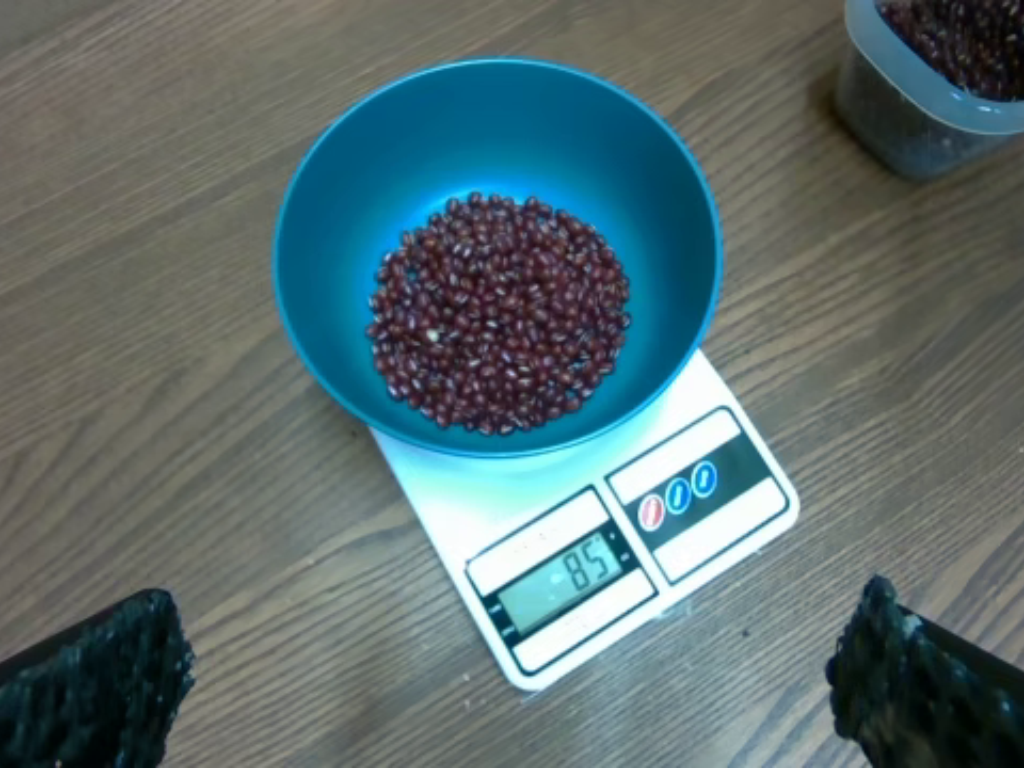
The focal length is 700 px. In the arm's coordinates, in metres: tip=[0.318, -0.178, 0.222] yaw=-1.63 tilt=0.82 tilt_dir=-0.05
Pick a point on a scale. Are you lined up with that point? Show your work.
Scale: at (581, 534)
Where the gripper would land, going straight down: (522, 641)
Gap right in the image ≈ 0.025 m
Gap up in the image ≈ 0.046 m
Image right, in the arm's axes = (cos(yaw), sin(yaw)) = (cos(-1.63), sin(-1.63)) = (-0.059, -0.998)
Image up, in the arm's axes = (-sin(yaw), cos(yaw)) = (0.998, -0.059)
Move = gap right × image right + gap up × image up = 0.025 × (-0.059, -0.998) + 0.046 × (0.998, -0.059) = (0.044, -0.028) m
Goal = tip + move = (0.318, -0.178) + (0.044, -0.028) = (0.362, -0.206) m
Distance to move = √(0.044² + (-0.028)²) = 0.052 m
Lined up (within 0.02 m)? 0.052 ≥ 0.02, so no
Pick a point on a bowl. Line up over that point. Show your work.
Bowl: at (510, 126)
Where the gripper would land, going straight down: (522, 641)
Gap right in the image ≈ -0.008 m
Gap up in the image ≈ 0.218 m
Image right, in the arm's axes = (cos(yaw), sin(yaw)) = (cos(-1.63), sin(-1.63)) = (-0.059, -0.998)
Image up, in the arm's axes = (-sin(yaw), cos(yaw)) = (0.998, -0.059)
Move = gap right × image right + gap up × image up = -0.008 × (-0.059, -0.998) + 0.218 × (0.998, -0.059) = (0.218, -0.005) m
Goal = tip + move = (0.318, -0.178) + (0.218, -0.005) = (0.536, -0.183) m
Distance to move = √(0.218² + (-0.005)²) = 0.218 m
Already lined up (within 0.02 m)? 0.218 ≥ 0.02, so no
